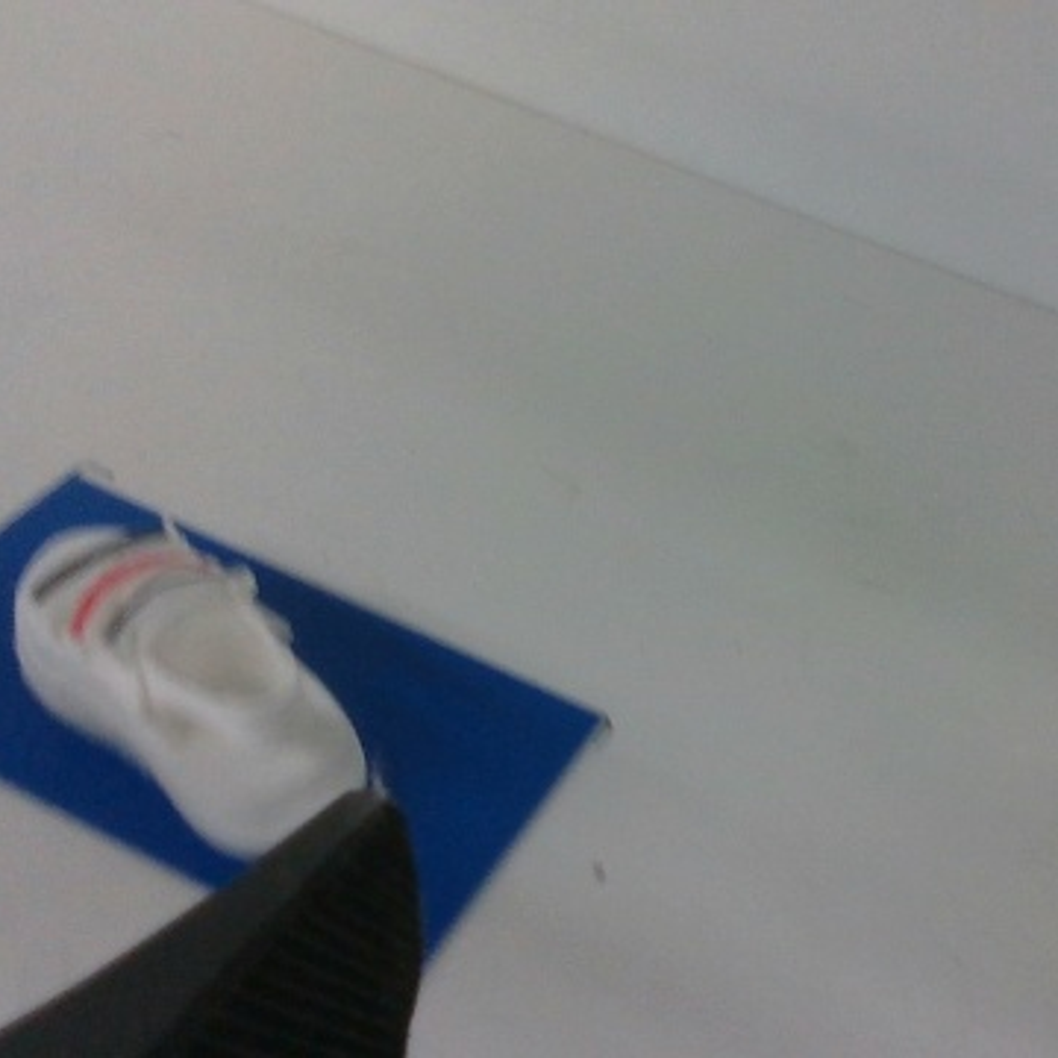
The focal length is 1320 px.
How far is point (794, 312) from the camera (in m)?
0.589
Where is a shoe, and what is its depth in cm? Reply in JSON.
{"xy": [177, 683], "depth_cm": 34.1}
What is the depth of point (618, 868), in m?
0.377
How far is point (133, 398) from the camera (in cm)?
50.2
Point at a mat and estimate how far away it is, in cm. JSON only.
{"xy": [471, 747], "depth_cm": 40.1}
